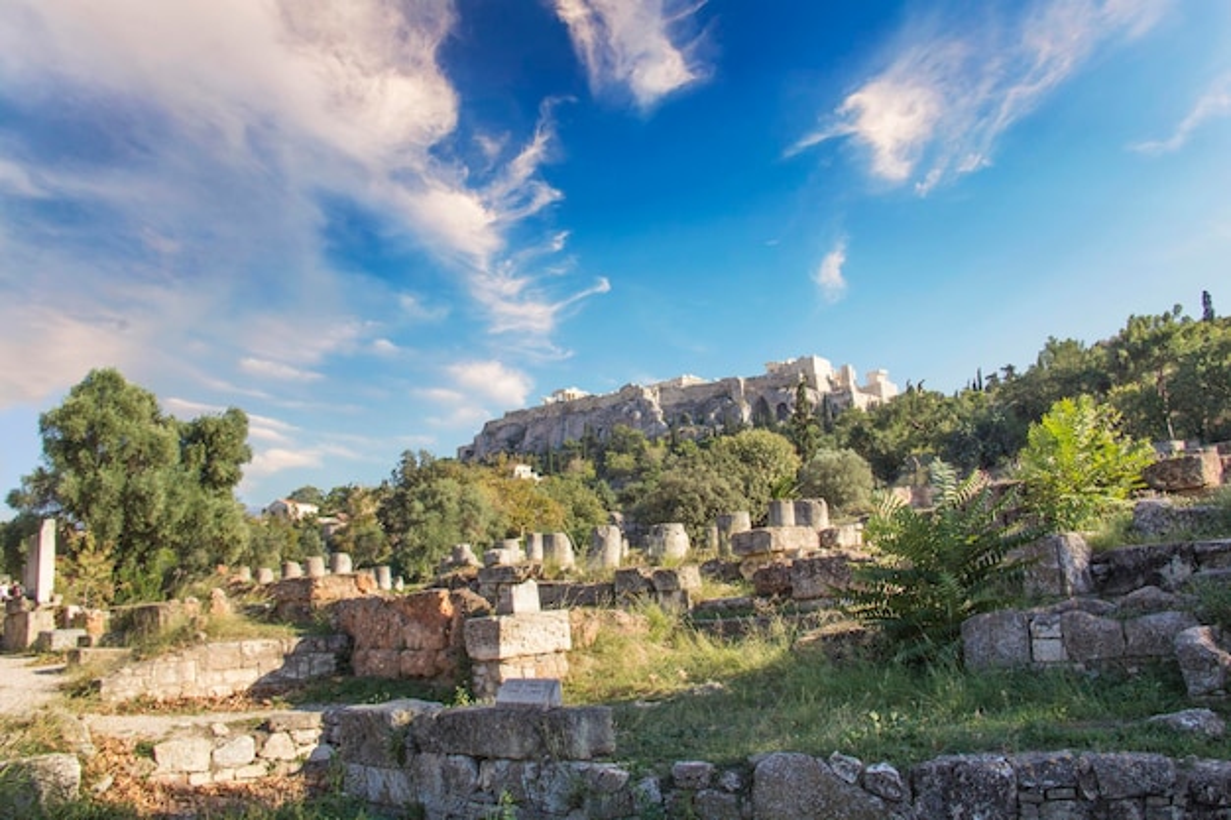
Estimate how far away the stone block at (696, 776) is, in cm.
533.6
